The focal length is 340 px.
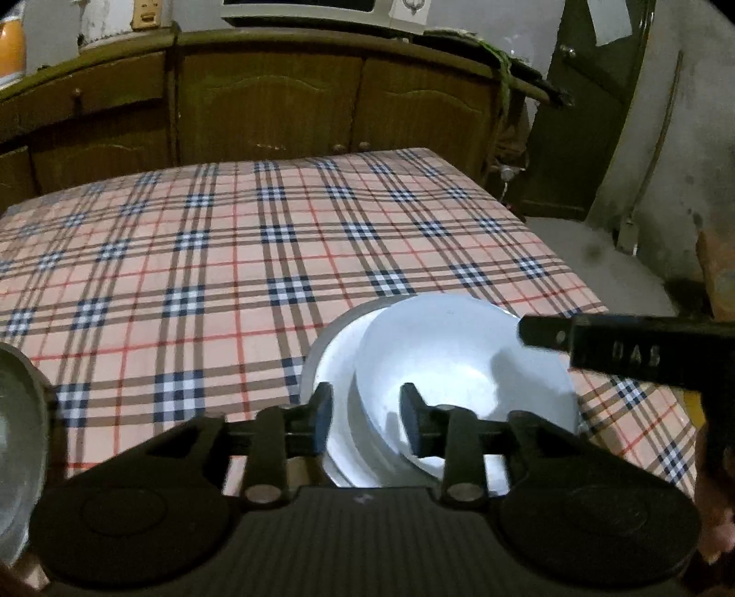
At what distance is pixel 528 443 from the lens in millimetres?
75

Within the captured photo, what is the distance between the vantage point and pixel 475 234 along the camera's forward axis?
44.6 cm

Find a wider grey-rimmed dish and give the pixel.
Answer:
(329, 354)

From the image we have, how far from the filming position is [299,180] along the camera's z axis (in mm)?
472

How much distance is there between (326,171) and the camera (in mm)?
512

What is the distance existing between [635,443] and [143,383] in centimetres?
42.2

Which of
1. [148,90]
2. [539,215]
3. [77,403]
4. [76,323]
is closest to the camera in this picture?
[77,403]

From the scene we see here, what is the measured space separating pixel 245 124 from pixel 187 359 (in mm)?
558

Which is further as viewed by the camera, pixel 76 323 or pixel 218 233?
pixel 218 233

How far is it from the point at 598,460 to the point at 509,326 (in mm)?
138

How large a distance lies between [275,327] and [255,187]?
270 mm

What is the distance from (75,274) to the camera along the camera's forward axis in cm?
27.0

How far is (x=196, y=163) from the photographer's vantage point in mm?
607

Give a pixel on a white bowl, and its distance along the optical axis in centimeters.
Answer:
(460, 363), 20.0 centimeters

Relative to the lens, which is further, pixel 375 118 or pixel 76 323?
pixel 375 118

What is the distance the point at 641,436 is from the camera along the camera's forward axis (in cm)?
23.5

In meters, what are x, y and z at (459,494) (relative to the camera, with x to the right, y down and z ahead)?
(0.018, 0.036, 0.059)

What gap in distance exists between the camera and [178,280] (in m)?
0.29

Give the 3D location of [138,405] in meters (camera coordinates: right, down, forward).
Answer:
(-0.162, 0.065, 0.198)

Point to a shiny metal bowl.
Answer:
[19, 436]

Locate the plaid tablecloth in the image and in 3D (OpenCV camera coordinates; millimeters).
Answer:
(276, 239), at (-99, -82, 364)
